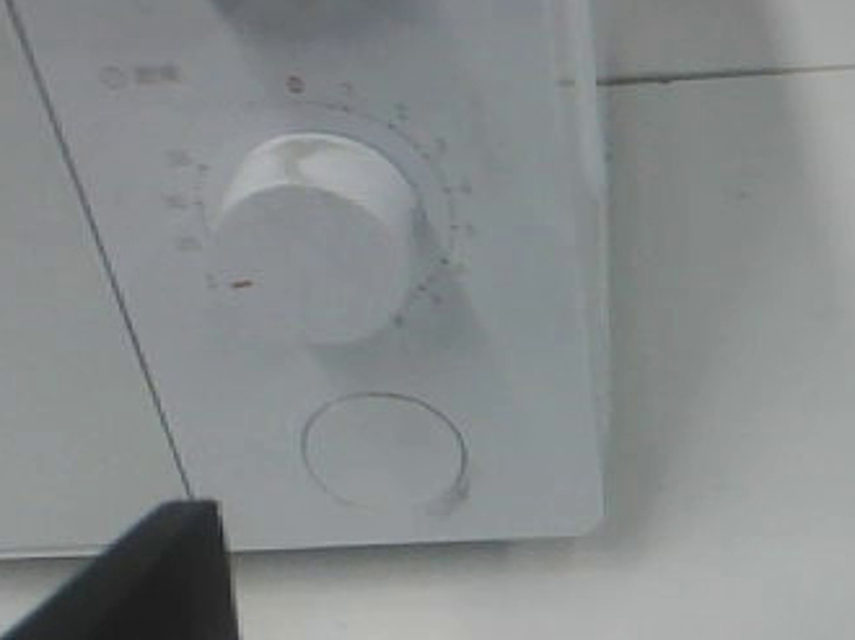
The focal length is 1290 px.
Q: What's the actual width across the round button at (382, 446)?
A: 3.6 cm wide.
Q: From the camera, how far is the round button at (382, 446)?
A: Close to 28.1 cm.
